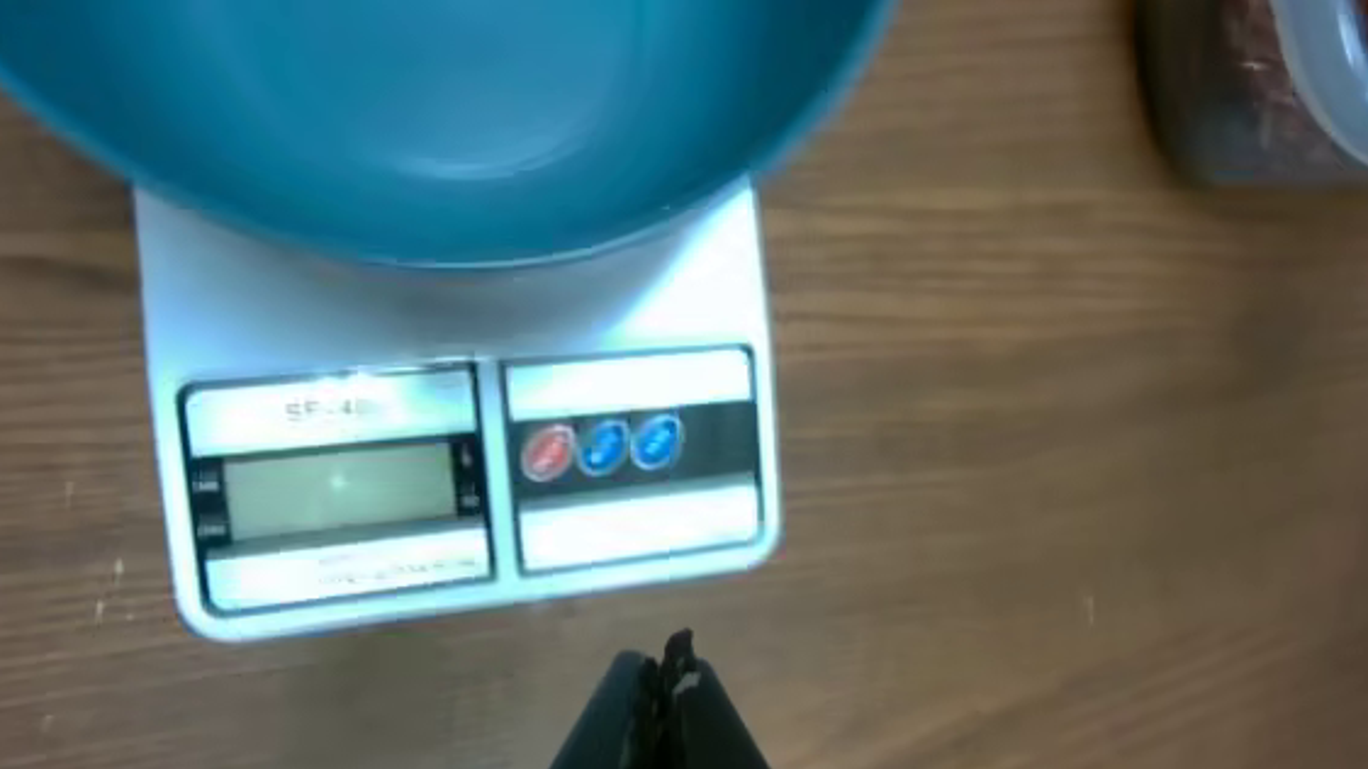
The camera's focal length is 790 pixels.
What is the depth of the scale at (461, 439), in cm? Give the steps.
Real size ≈ 15.0 cm
Opposite edges: (154, 419), (770, 373)
Size in pixels = √((770 − 154)² + (419 − 373)²) = 618 px
Distance from the camera = focal length × real size ÷ size in pixels = 790 × 15.0 ÷ 618 = 19.2 cm
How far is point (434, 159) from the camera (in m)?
0.181
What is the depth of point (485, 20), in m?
0.185
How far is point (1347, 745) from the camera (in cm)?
28.5
